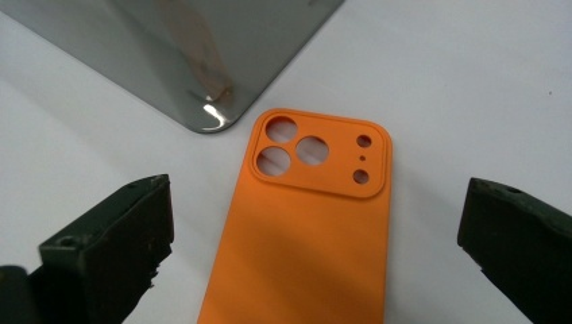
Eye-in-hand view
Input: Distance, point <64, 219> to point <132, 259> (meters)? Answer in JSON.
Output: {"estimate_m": 0.116}
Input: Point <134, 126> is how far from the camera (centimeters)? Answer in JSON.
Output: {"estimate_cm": 17.3}
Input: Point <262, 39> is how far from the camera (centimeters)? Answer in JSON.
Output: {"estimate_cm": 15.2}
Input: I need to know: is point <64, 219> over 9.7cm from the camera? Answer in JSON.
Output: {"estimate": true}
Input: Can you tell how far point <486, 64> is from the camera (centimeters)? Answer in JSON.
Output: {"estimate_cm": 18.6}
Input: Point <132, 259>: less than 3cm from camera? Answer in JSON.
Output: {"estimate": false}
